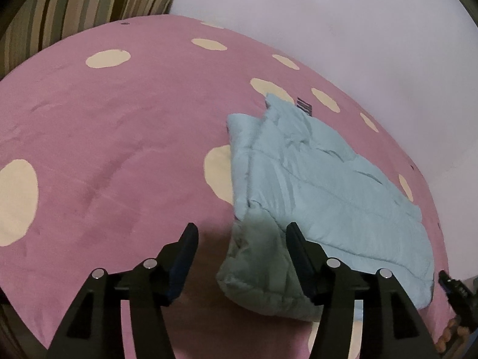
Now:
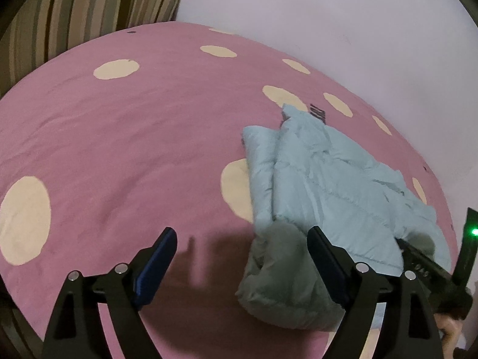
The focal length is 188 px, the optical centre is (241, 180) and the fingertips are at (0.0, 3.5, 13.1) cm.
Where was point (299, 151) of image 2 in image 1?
[275, 138]
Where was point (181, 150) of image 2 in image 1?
[166, 135]
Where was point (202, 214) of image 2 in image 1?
[183, 196]
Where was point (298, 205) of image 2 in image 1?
[269, 192]
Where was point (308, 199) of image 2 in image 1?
[279, 186]
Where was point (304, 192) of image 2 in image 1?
[275, 179]
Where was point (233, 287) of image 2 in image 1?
[215, 268]
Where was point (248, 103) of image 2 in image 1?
[235, 93]
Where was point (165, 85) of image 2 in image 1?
[154, 74]
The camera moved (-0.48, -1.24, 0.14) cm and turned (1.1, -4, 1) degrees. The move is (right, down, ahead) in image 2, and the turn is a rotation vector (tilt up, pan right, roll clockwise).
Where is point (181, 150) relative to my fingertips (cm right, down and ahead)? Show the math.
Match in image 1: (166, 135)
Lens distortion: small
Corrected for the turn = (166, 135) rotated by (-1.1, 4, -1) degrees = (180, 141)
Disparity in y = 141 - 150 = -9 px, too small to triangulate
Depth ≈ 20.0 cm
Right of the camera ≈ -6.7 cm
Down from the camera ≈ -3.3 cm
From the fingertips = (right, down, depth) - fingertips = (-6.7, -3.3, 20.0) - (0.0, 3.5, 13.1) = (-6.7, -6.8, 6.9) cm
Between the fingers? no
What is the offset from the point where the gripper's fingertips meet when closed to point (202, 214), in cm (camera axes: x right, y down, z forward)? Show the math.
Match in image 1: (183, 196)
Lens distortion: small
Corrected for the turn = (183, 196) rotated by (-1.1, 4, -1) degrees = (197, 200)
Disparity in y = 200 - 214 = -14 px
Pixels from centre = 200 - 180 = 20 px
Depth = (focal length × move down - pixels from centre × move ahead) / disparity = (188 × (-1.24) - 20 × 0.14) / (-14) = (-233.12 - 2.8) / (-14) = -235.92 / (-14) = 16.9 cm
Right of the camera ≈ -3.7 cm
Down from the camera ≈ 3.2 cm
From the fingertips = (right, down, depth) - fingertips = (-3.7, 3.2, 16.9) - (0.0, 3.5, 13.1) = (-3.7, -0.3, 3.8) cm
Between the fingers? no
